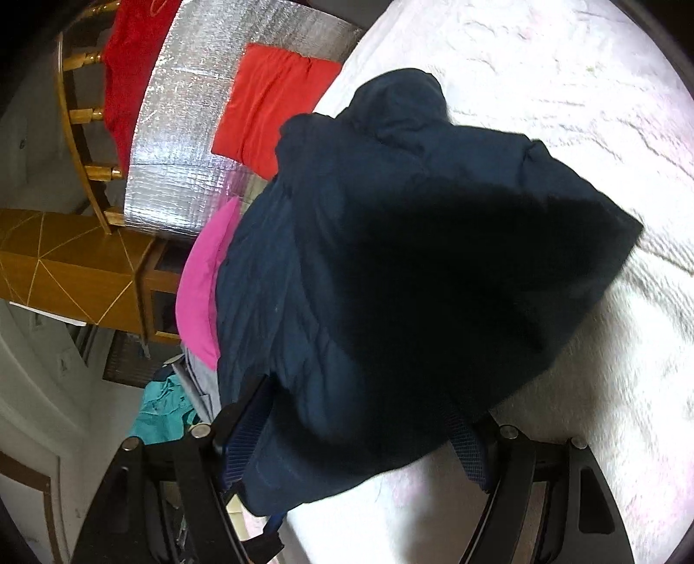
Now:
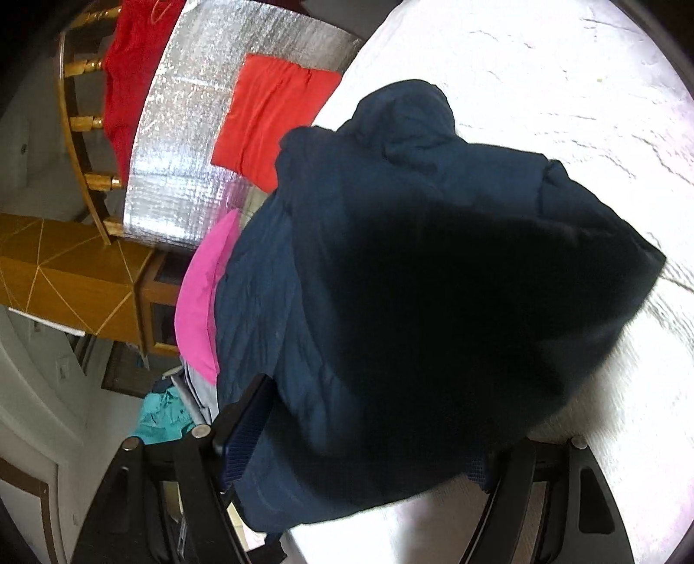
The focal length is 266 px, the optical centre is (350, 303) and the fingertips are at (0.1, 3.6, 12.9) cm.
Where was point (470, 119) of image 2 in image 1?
[464, 107]
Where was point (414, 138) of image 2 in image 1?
[404, 121]
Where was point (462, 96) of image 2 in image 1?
[457, 85]
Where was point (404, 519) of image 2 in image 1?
[405, 513]
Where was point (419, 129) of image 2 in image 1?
[409, 113]
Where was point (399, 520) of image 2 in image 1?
[398, 513]
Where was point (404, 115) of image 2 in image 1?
[395, 101]
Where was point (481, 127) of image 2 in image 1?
[474, 114]
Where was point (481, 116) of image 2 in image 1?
[474, 103]
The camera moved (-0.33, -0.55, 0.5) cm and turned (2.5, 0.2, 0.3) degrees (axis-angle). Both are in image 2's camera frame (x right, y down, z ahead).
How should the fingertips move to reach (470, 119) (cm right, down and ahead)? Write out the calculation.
In image 1: (464, 107)
Lens distortion: significant, but it mostly cancels in the depth
With the camera's turn undone = (464, 107) rotated by (-2.5, -0.2, -0.3) degrees = (459, 124)
Disparity in x = 459 − 470 = -11 px
Pixels from centre = 459 − 350 = 109 px
Depth = (focal length × move right − pixels from centre × move ahead) ÷ disparity = (266 × (-0.33) − 109 × 0.5) ÷ (-11) = (-87.78 − 54.5) ÷ (-11) = -142.28 ÷ (-11) = 12.9 cm
Right of the camera ≈ 7.7 cm
Down from the camera ≈ -11.9 cm
From the fingertips = (right, down, depth) − fingertips = (7.7, -11.9, 12.9) − (0.1, 3.6, 12.9) = (7.6, -15.5, 0.0) cm
Between the fingers? no
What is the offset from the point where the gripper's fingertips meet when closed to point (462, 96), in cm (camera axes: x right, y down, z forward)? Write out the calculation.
In image 1: (457, 85)
Lens distortion: significant, but it mostly cancels in the depth
With the camera's turn undone = (457, 85) rotated by (-2.5, -0.2, -0.3) degrees = (451, 103)
Disparity in x = 451 − 462 = -11 px
Pixels from centre = 451 − 350 = 101 px
Depth = (focal length × move right − pixels from centre × move ahead) ÷ disparity = (266 × (-0.33) − 101 × 0.5) ÷ (-11) = (-87.78 − 50.5) ÷ (-11) = -138.28 ÷ (-11) = 12.6 cm
Right of the camera ≈ 7.5 cm
Down from the camera ≈ -13.8 cm
From the fingertips = (right, down, depth) − fingertips = (7.5, -13.8, 12.6) − (0.1, 3.6, 12.9) = (7.4, -17.4, -0.3) cm
Between the fingers? no
